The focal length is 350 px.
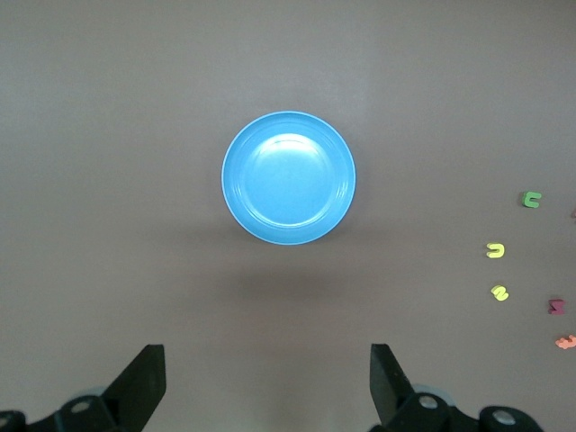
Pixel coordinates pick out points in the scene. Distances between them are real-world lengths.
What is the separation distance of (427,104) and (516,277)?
318mm

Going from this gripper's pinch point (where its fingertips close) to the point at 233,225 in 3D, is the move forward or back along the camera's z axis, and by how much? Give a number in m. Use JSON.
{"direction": "forward", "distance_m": 0.382}

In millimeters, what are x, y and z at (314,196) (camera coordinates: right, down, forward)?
(36, -35, 532)

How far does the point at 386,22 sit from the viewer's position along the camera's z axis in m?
0.494

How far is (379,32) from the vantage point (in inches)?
19.53

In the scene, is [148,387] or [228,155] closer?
[148,387]

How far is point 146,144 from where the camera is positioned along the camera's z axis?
52.3cm

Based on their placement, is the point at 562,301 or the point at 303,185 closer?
the point at 303,185

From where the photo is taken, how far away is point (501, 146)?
1.731ft

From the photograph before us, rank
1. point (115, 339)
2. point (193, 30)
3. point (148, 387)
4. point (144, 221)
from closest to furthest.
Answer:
point (148, 387), point (193, 30), point (144, 221), point (115, 339)

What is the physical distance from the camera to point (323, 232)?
0.525 metres

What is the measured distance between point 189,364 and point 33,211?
1.144 feet

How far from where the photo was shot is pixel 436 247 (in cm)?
55.6

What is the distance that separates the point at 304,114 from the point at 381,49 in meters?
0.149

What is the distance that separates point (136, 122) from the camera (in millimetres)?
517

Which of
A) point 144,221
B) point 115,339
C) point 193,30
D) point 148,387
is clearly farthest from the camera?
point 115,339

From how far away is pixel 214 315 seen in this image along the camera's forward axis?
573 millimetres

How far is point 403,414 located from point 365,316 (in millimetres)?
493

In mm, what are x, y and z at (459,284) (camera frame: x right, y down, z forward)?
(276, 106, 568)

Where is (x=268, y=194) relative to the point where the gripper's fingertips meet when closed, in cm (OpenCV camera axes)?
(-2.3, -10.0, 36.7)

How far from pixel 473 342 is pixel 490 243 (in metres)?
0.173

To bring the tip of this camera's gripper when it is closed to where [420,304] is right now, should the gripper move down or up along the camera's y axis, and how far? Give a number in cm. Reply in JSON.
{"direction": "down", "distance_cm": 7.7}

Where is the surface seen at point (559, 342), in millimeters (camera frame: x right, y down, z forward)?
(453, 207, 584)

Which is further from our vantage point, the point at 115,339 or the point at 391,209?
the point at 115,339

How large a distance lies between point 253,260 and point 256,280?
0.034m

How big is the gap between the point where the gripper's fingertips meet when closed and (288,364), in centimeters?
46.4

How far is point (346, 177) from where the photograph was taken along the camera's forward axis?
1.698ft
